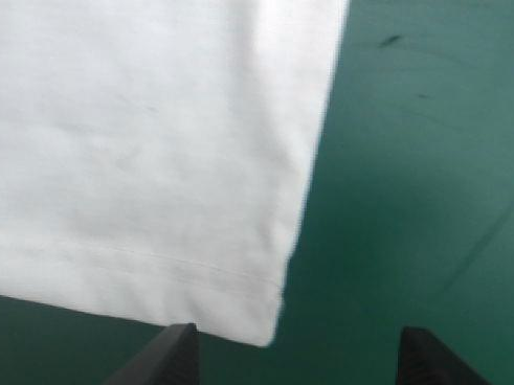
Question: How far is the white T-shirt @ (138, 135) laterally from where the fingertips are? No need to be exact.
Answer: 2 inches to the left

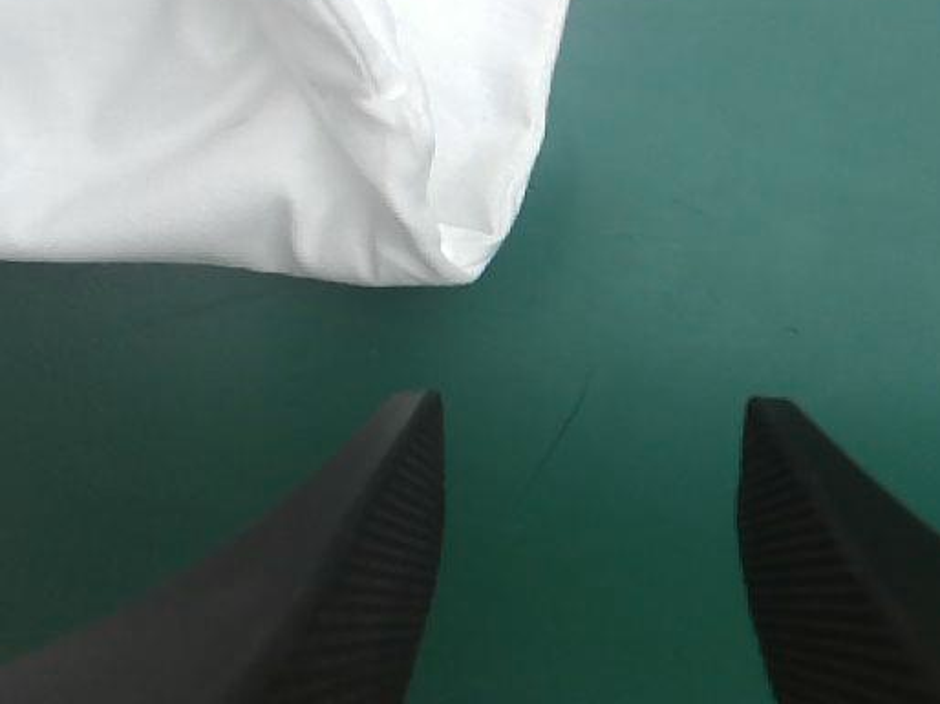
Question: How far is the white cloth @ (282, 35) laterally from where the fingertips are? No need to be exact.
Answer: 2 inches to the left

